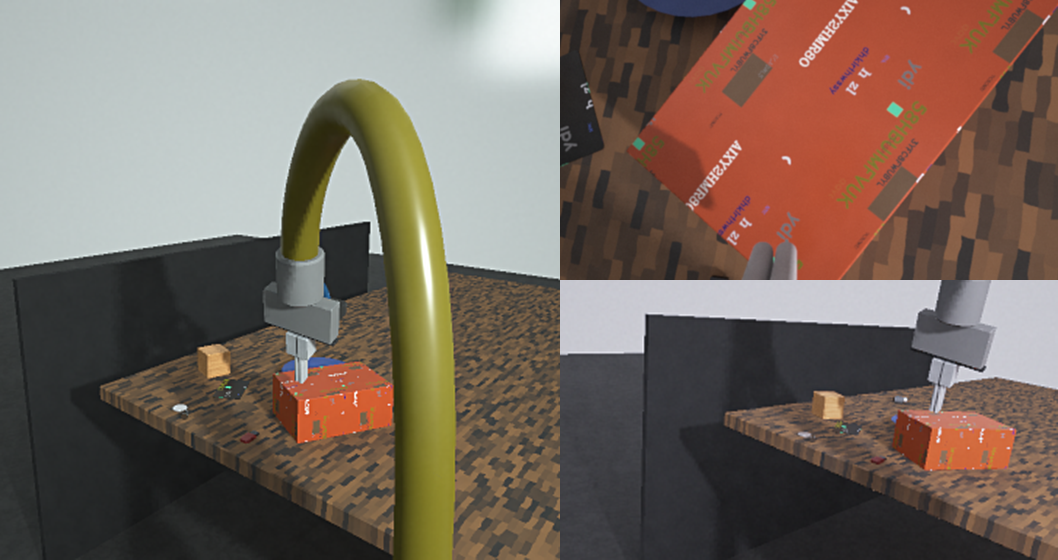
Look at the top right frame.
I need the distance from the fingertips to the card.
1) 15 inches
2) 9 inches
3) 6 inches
2)

